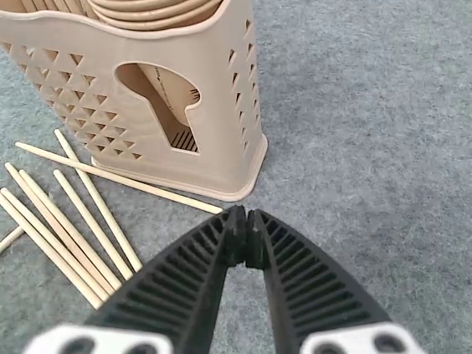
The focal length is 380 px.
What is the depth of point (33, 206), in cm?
29.9
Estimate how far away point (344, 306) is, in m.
0.087
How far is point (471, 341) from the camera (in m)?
0.230
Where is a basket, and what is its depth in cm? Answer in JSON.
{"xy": [210, 103], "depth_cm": 20.8}
